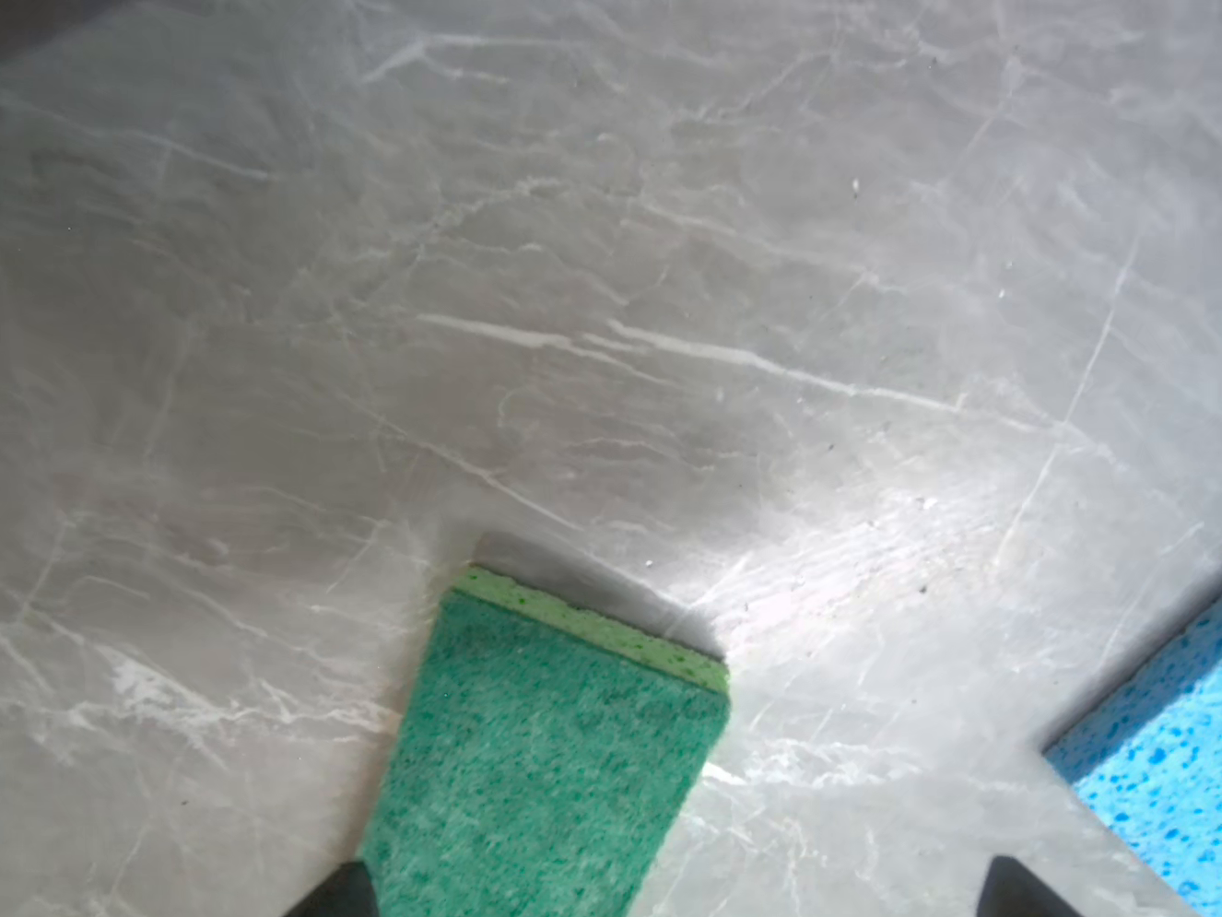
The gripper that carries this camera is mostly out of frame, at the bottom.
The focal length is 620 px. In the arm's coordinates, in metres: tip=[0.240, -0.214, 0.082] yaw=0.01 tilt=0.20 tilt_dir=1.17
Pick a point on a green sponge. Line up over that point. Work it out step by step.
Green sponge: pixel (564, 723)
Where the gripper would land: (664, 711)
Offset right in the picture: about -0.024 m
Offset up in the picture: about -0.004 m
Picture right, in the arm's axes = (cos(yaw), sin(yaw)) = (cos(0.01), sin(0.01)) = (1.000, 0.010)
Picture up, in the arm's axes = (-sin(yaw), cos(yaw)) = (-0.010, 1.000)
Move = offset right * picture right + offset up * picture up = -0.024 * (1.000, 0.010) + (-0.004) * (-0.010, 1.000) = (-0.024, -0.004) m
Target = tip + move = (0.240, -0.214) + (-0.024, -0.004) = (0.216, -0.218) m
Distance to move = sqrt((-0.024)^2 + (-0.004)^2) = 0.024 m
Already lined up (within 0.02 m)? 0.024 >= 0.02, so no
